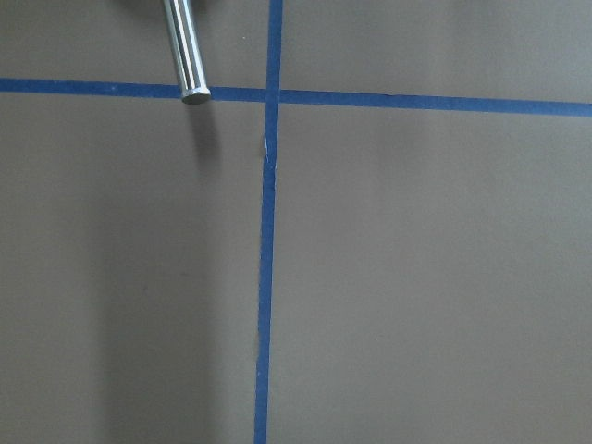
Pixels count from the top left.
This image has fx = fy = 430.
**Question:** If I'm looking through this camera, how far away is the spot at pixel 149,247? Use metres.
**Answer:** About 0.329 metres.

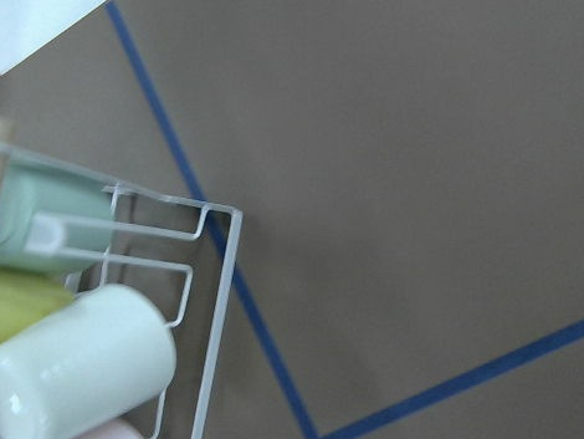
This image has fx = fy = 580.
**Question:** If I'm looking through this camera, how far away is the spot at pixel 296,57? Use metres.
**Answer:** About 0.427 metres.

